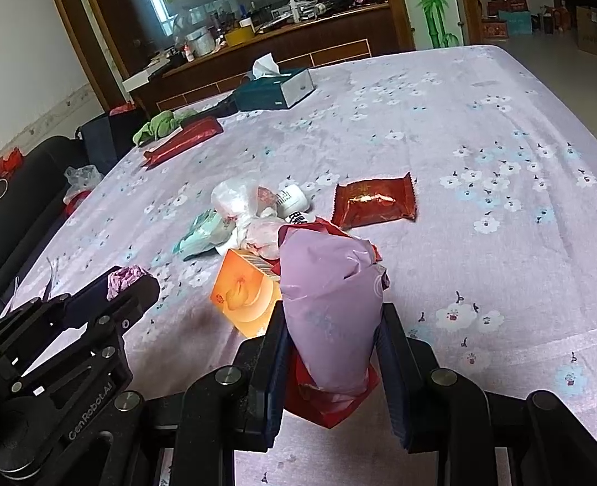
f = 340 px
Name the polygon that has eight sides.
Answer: An octagon
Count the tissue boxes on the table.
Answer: There is one tissue box on the table.
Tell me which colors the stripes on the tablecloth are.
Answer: The tablecloth isn't striped; it has a pattern of small flowers.
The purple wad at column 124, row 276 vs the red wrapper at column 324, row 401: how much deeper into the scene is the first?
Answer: 8.0 cm.
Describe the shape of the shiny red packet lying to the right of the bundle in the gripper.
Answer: Flat and roughly rectangular
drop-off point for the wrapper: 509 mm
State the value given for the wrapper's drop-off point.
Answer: The wrapper's drop-off point is given as 509 mm.
